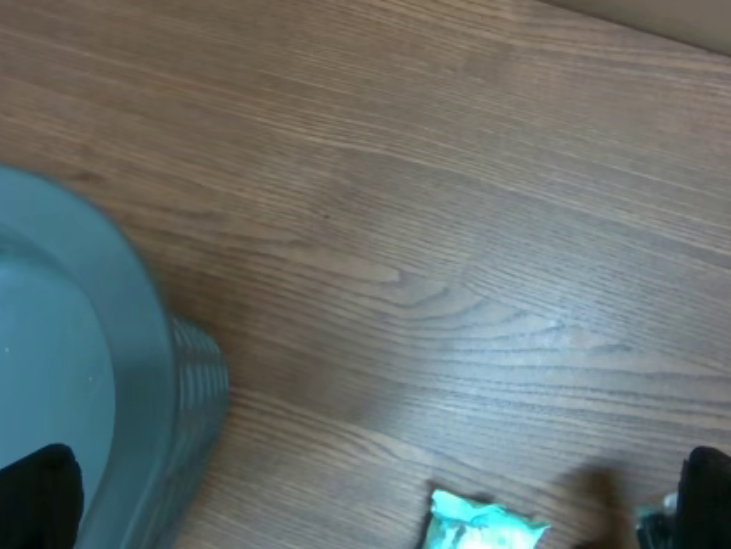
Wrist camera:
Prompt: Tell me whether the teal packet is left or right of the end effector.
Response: right

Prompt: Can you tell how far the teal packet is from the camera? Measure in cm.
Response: 39.3 cm

